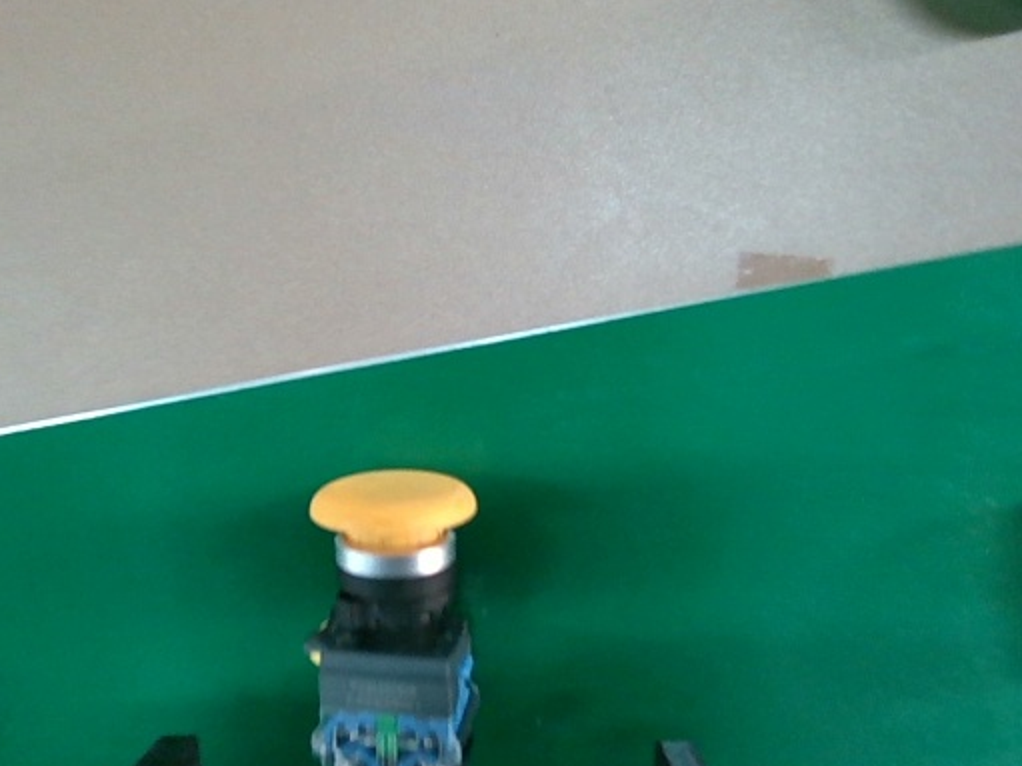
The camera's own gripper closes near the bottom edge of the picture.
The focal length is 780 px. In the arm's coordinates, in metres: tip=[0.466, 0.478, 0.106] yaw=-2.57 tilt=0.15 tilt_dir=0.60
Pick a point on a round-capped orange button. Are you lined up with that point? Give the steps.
Round-capped orange button: at (391, 637)
Spot straight below the gripper: (439, 748)
Offset right in the image ~ -0.011 m
Offset up in the image ~ 0.023 m
Image right, in the arm's axes = (cos(yaw), sin(yaw)) = (cos(-2.57), sin(-2.57)) = (-0.841, -0.541)
Image up, in the arm's axes = (-sin(yaw), cos(yaw)) = (0.541, -0.841)
Move = offset right * image right + offset up * image up = -0.011 * (-0.841, -0.541) + 0.023 * (0.541, -0.841) = (0.022, -0.013) m
Target = tip + move = (0.466, 0.478) + (0.022, -0.013) = (0.488, 0.465) m
Distance to move = sqrt(0.022**2 + (-0.013)**2) = 0.026 m
Lined up (within 0.02 m)? 0.026 >= 0.02, so no
